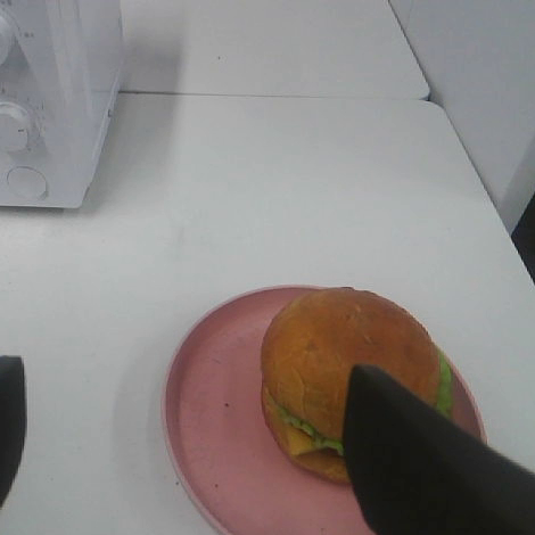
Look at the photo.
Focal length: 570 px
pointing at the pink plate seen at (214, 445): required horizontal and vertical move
Just 1.9 centimeters to the right and 18.1 centimeters down.
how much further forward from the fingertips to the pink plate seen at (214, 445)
Looks like 20.5 centimeters.
